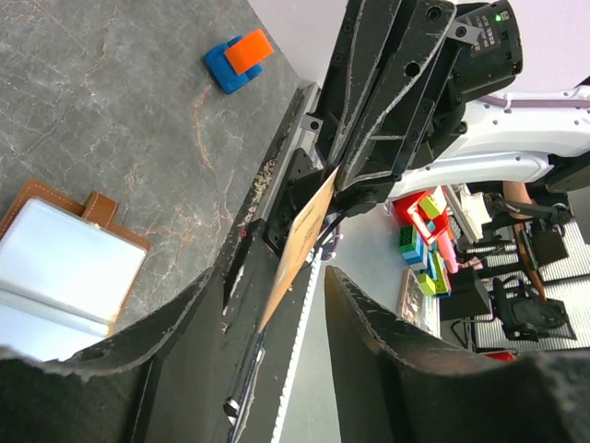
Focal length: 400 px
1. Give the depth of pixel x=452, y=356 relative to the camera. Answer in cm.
approximately 6.7 centimeters
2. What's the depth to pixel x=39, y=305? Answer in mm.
approximately 260 millimeters
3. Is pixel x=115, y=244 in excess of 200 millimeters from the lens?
yep
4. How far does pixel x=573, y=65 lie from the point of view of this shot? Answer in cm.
approximately 67.1 centimeters
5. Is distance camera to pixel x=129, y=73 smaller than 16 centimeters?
nope
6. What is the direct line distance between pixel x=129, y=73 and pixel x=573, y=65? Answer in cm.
approximately 69.1 centimeters
